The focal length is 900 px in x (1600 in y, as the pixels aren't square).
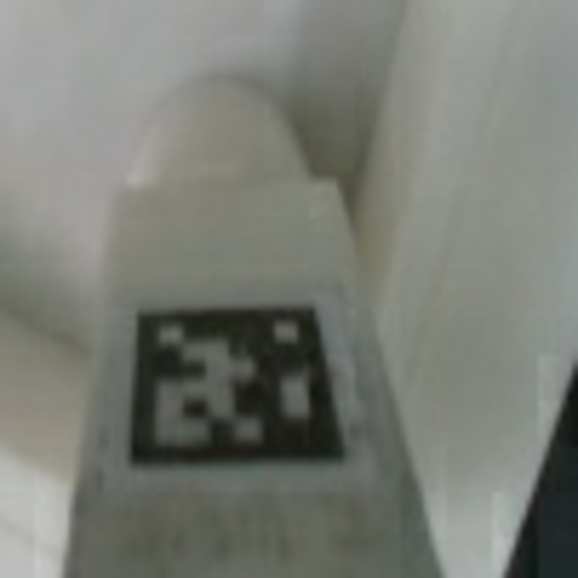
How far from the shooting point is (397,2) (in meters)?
0.144

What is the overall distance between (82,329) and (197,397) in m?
0.075

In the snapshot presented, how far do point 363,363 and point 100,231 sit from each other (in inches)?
2.89

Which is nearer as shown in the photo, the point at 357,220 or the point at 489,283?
the point at 489,283

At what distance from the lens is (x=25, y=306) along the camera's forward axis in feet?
0.493

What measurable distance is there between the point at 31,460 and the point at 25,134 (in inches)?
1.27

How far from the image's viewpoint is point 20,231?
0.485 ft

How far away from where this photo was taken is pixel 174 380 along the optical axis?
0.084m

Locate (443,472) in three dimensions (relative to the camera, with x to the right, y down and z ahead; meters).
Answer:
(0.022, 0.015, 0.132)

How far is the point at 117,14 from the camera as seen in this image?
141 mm

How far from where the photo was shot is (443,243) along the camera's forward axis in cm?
12.5

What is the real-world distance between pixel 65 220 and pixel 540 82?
2.95 inches

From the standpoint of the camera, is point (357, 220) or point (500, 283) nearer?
point (500, 283)

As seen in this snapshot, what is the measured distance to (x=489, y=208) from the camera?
124 mm

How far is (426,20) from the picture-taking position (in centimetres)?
13.3

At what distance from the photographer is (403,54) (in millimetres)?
142

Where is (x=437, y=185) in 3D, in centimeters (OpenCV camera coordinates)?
(2.0, -0.8, 12.3)

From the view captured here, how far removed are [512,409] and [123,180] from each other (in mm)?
64

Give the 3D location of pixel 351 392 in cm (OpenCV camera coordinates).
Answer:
(0.6, 0.5, 8.5)
